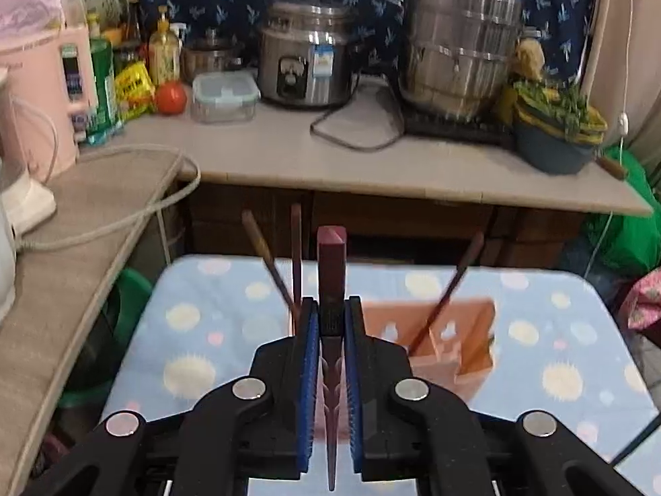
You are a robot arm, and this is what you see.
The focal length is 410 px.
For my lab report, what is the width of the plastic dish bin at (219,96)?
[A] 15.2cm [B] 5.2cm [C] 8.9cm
A
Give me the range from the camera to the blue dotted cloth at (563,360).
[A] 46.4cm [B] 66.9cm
A
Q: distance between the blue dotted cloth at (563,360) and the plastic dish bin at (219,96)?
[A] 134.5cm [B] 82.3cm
B
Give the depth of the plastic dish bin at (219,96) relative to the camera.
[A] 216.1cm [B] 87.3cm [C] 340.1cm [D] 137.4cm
B
